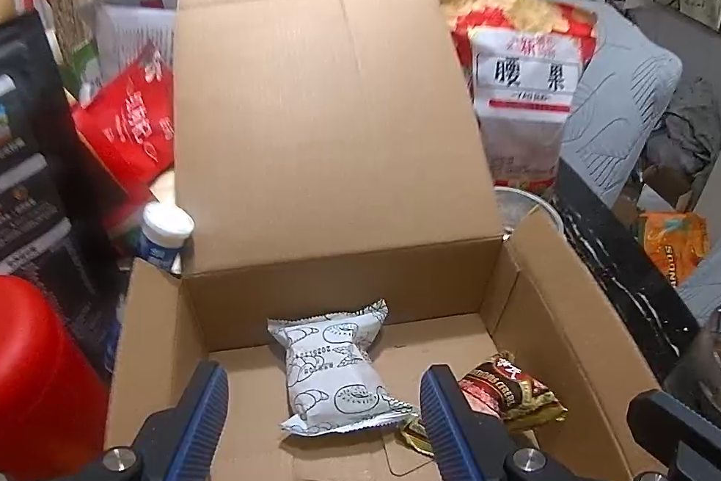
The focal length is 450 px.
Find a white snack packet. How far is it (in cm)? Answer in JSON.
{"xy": [333, 379], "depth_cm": 28.0}
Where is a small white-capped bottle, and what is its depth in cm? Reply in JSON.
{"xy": [166, 232], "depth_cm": 26.6}
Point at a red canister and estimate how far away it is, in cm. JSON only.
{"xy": [21, 390], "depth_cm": 17.1}
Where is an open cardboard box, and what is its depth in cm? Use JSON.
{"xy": [564, 360], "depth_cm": 24.6}
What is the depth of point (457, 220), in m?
0.310
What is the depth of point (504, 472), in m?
0.074
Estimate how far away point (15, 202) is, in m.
0.231
